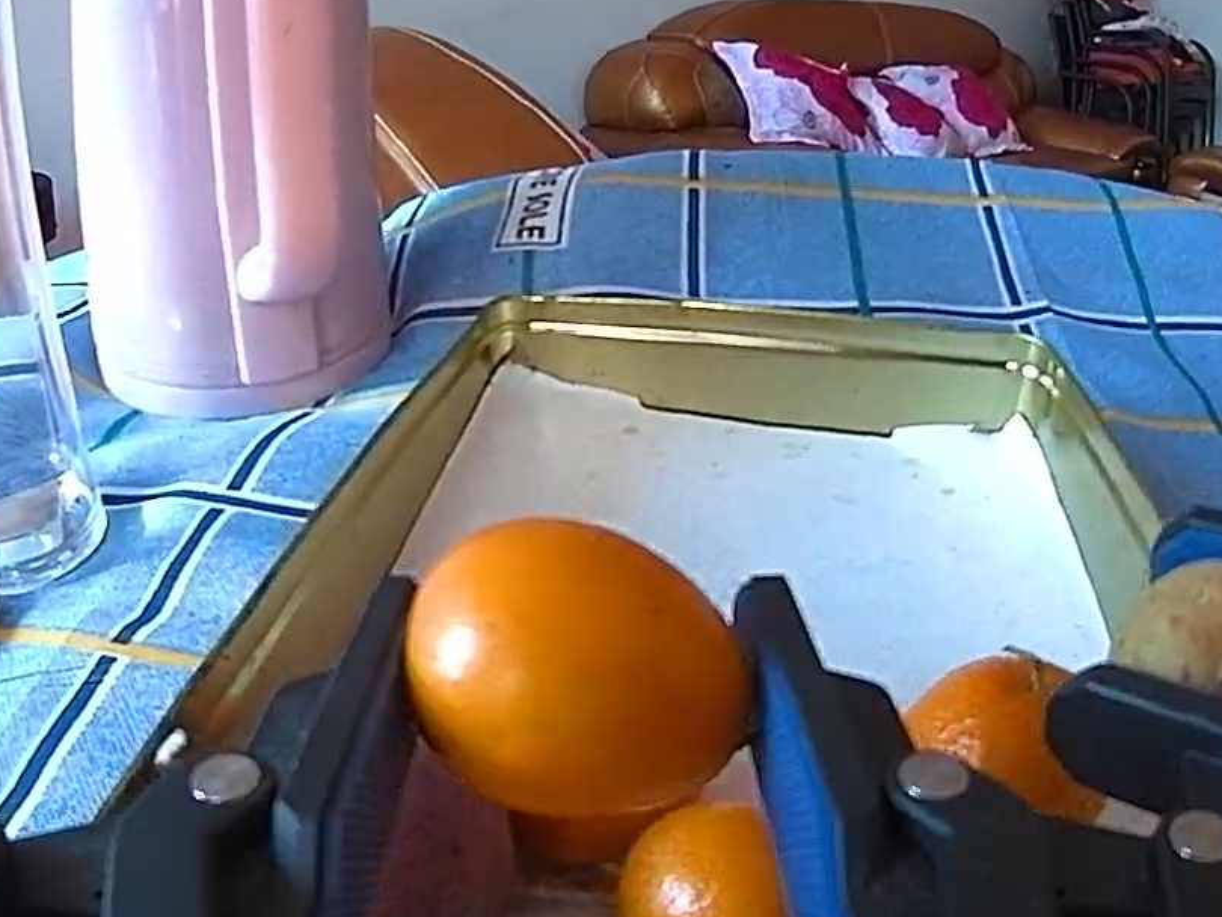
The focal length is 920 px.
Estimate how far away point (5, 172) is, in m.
0.228
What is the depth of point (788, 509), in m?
0.279
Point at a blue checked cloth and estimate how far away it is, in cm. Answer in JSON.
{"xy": [1172, 281], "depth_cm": 40.6}
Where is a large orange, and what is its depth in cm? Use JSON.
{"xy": [577, 674], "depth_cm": 9.3}
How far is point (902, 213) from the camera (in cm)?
44.4
